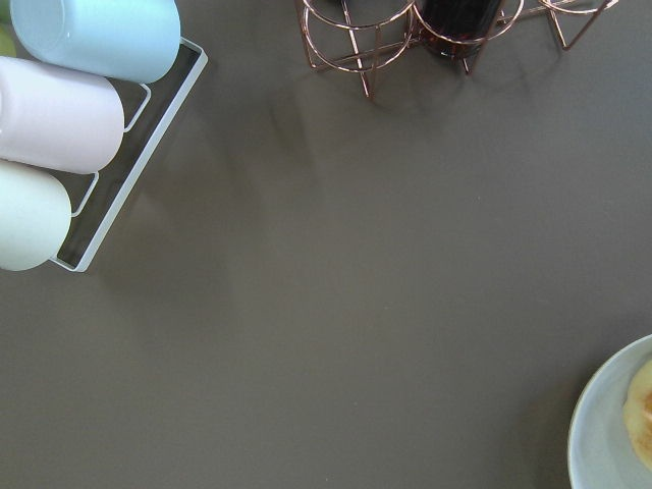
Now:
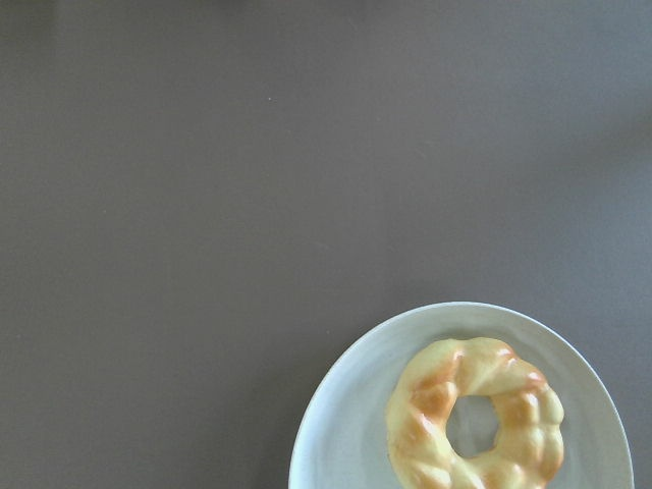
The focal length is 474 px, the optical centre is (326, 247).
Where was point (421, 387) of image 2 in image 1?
[649, 397]
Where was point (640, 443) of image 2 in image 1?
out of view
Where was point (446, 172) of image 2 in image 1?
[630, 223]
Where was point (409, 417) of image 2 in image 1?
[646, 420]
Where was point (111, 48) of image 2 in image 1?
[359, 188]
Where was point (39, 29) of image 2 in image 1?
[308, 186]
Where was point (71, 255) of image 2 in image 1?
[373, 341]
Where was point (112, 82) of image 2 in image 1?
[366, 213]
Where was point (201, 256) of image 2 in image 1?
[459, 326]
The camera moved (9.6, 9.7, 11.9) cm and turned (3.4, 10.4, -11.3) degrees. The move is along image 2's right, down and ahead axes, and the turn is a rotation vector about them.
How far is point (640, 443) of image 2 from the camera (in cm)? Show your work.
Same point in image 1: out of view, so can't triangulate
Depth by eye ≈ 30.7 cm
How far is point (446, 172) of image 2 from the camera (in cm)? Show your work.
Same point in image 1: (630, 223)
Lens distortion: small
Without the rotation = (630, 223) rotated by (-3.4, -10.4, 11.3) degrees = (517, 299)
Disparity in y = 299 − 172 = 127 px
Pixels from centre = 299 − 247 = 52 px
Depth = (focal length × move down − pixels from centre × move ahead) / disparity = (474 × 9.7 − 52 × 11.9) / 127 = (4597.8 − 618.8) / 127 = 3979 / 127 = 31.3 cm
